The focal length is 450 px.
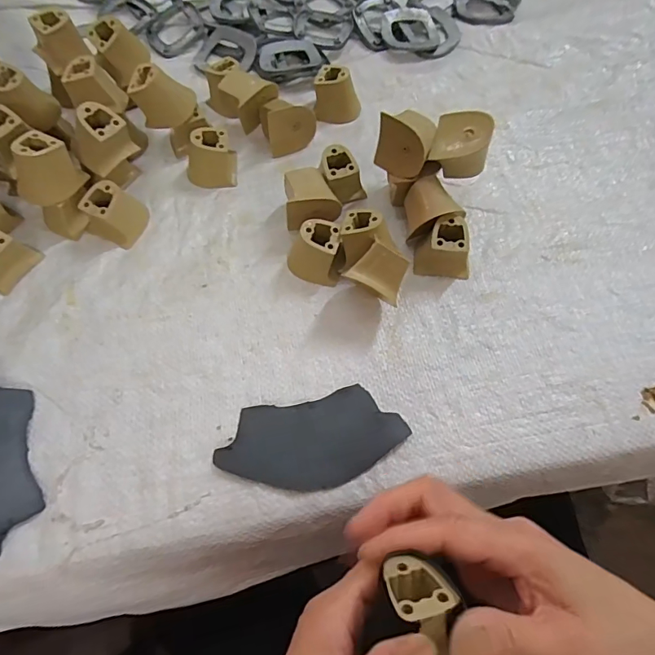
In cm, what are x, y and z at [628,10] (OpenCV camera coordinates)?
(31.8, -33.5, 47.9)

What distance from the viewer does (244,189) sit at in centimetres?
40.8

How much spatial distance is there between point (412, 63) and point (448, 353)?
32.9 centimetres

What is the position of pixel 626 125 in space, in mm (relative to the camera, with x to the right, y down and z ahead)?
(287, -193, 434)

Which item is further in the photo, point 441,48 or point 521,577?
point 441,48

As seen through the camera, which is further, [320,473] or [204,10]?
[204,10]

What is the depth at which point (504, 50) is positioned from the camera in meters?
0.48

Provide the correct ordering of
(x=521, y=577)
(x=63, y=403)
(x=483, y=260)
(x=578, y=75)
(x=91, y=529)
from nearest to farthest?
(x=521, y=577) → (x=91, y=529) → (x=63, y=403) → (x=483, y=260) → (x=578, y=75)

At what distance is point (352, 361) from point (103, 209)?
0.752ft

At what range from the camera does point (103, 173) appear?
14.85 inches

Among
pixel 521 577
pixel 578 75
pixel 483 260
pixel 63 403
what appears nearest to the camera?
pixel 521 577

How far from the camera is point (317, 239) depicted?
0.34m

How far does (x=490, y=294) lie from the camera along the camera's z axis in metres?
0.36

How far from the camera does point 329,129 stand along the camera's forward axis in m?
0.44

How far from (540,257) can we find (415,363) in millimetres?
144

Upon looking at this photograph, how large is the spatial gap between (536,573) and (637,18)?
0.56 meters

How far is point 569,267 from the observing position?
370mm

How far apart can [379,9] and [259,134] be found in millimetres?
219

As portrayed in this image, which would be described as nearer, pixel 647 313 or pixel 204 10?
pixel 647 313

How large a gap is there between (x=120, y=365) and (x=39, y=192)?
0.527 feet

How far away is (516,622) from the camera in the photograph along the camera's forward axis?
6.84 inches

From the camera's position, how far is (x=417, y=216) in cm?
36.4

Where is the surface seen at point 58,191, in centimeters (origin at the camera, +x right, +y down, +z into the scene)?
(-21.9, -11.0, 36.8)
